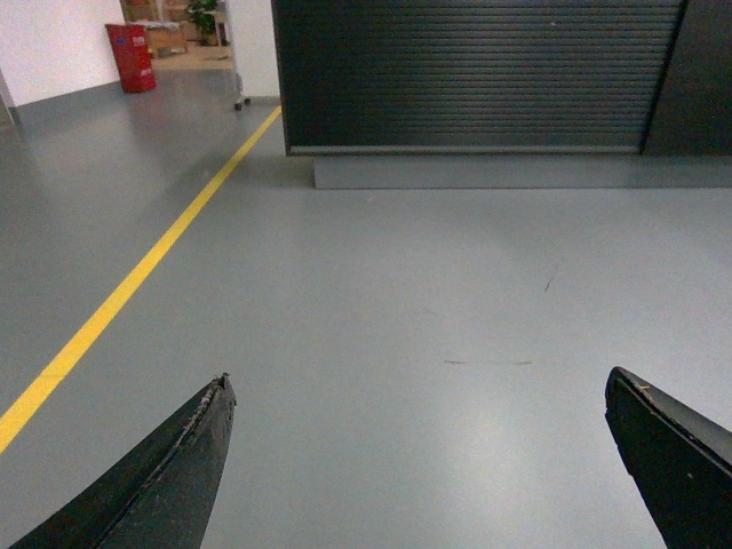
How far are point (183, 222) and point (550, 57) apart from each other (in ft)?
4.238

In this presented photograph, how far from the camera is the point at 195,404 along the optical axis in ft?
0.289

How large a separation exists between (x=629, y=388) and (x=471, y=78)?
1.573 meters

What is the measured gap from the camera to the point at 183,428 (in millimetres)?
81

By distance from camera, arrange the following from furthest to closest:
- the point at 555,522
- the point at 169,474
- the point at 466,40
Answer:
the point at 466,40 > the point at 555,522 > the point at 169,474

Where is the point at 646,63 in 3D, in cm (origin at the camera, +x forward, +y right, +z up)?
(146.7, 85.7, 70.9)

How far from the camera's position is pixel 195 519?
8.4cm

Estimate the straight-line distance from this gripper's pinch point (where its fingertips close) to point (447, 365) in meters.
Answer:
0.843

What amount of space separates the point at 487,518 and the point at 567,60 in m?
1.401

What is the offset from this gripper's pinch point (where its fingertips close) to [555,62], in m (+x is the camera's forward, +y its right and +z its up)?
(1.365, 0.554, 0.734)

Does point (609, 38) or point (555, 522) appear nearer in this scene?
point (555, 522)

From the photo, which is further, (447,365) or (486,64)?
(486,64)

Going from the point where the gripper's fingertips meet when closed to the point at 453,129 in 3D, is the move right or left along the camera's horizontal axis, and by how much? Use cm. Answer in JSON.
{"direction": "right", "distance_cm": 24.3}

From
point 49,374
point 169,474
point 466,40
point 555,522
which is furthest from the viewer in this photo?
point 466,40

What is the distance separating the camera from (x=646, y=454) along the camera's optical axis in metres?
0.086

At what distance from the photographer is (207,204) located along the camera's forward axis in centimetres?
162.1

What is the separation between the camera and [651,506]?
8.7 centimetres

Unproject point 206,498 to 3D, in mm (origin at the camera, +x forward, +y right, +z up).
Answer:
(88, -33, -41)

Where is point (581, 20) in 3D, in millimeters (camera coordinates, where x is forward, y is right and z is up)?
(1398, 618, 809)

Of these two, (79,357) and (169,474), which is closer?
(169,474)

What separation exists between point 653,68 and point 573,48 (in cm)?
27.6

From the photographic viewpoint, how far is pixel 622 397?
0.093m

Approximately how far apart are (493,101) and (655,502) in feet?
5.275

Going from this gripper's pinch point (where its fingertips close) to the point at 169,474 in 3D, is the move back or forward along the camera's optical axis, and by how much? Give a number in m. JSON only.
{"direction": "back", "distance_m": 0.026}

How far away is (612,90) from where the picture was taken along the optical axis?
151.0 cm

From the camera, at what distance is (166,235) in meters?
1.407
